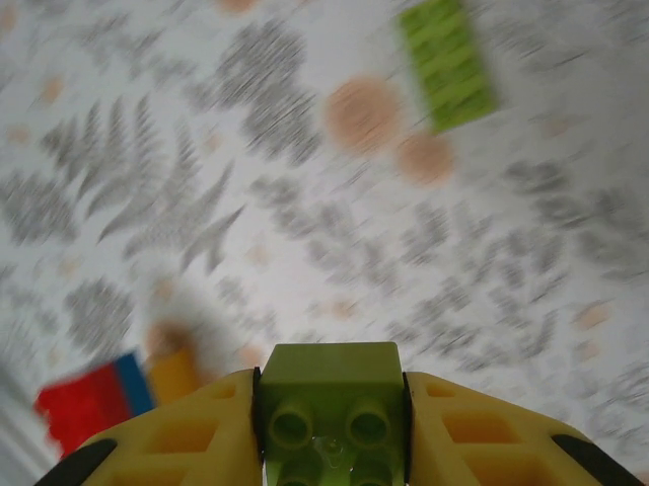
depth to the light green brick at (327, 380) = 0.081 m
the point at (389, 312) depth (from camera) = 0.228 m
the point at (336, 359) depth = 0.089 m
